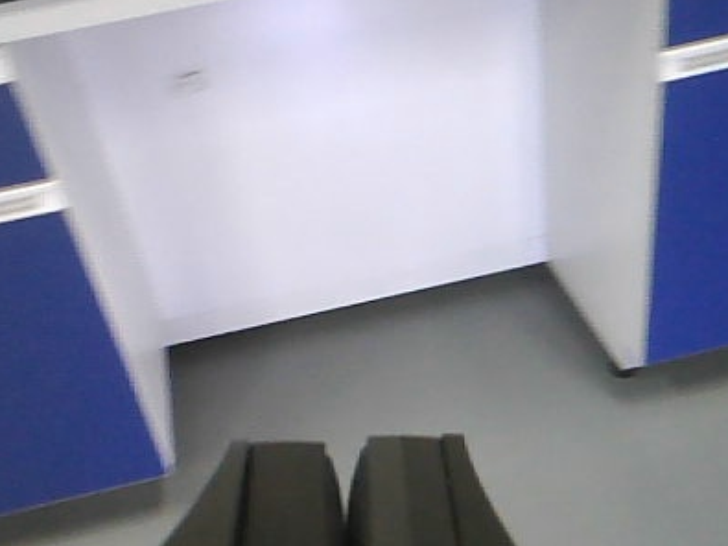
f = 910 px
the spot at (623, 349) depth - 1.3m
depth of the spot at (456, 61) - 1.3m
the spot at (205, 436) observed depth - 1.3m
